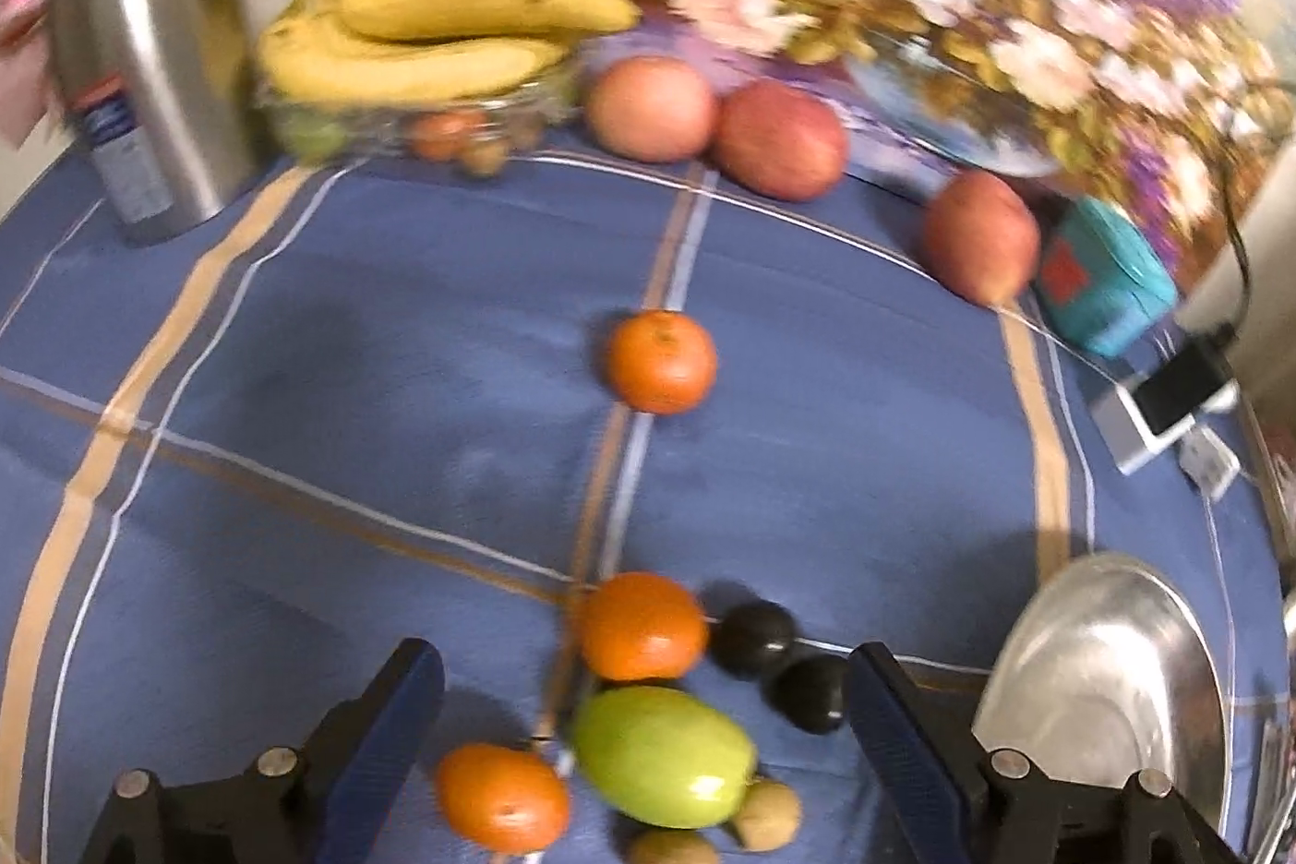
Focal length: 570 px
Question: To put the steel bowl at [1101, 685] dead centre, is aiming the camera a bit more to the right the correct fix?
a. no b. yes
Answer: b. yes

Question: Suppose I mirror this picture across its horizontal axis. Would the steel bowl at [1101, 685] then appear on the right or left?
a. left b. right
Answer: b. right

